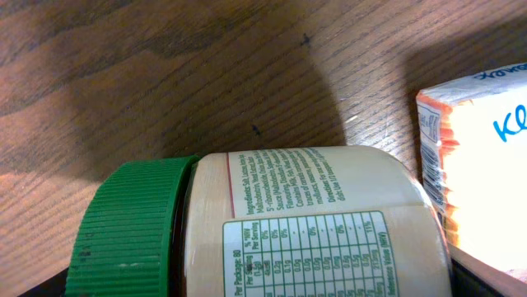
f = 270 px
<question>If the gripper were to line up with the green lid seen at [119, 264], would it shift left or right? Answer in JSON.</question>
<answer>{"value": "left"}</answer>
